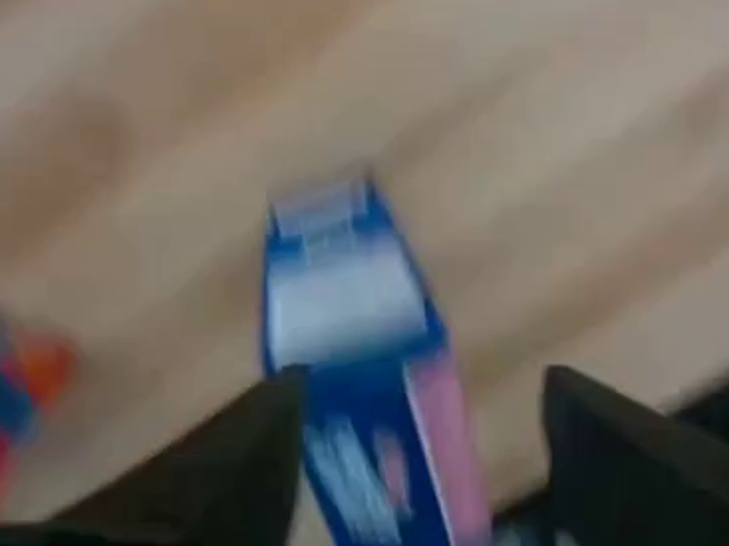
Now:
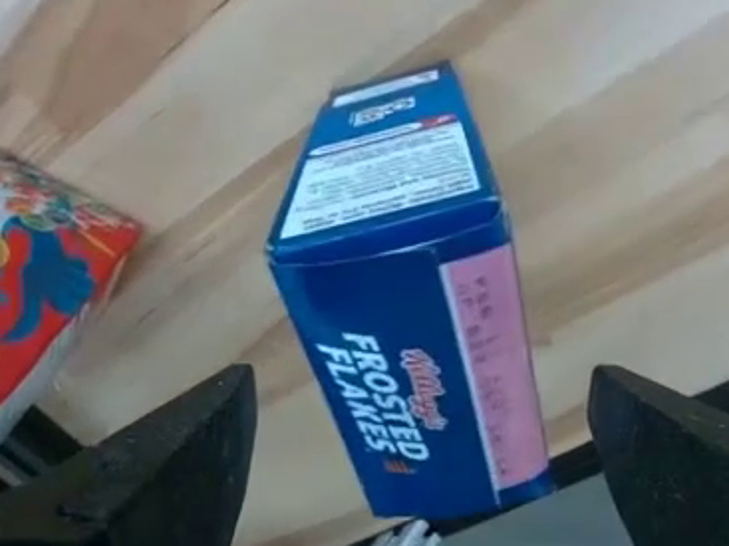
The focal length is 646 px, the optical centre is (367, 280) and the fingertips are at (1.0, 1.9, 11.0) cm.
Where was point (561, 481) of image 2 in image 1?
[495, 540]
